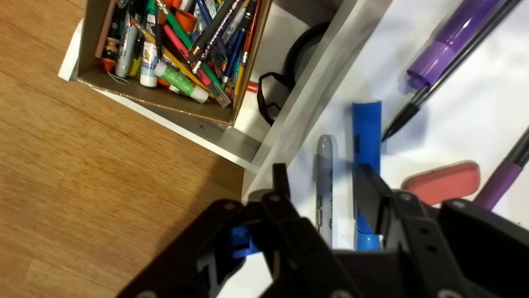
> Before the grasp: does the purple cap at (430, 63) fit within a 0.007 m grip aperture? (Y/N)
N
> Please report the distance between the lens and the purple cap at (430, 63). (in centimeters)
18.4 cm
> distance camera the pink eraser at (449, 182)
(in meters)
0.211 m
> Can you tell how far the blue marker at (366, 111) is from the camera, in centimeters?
18.7 cm
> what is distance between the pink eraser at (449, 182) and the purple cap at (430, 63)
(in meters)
0.085 m
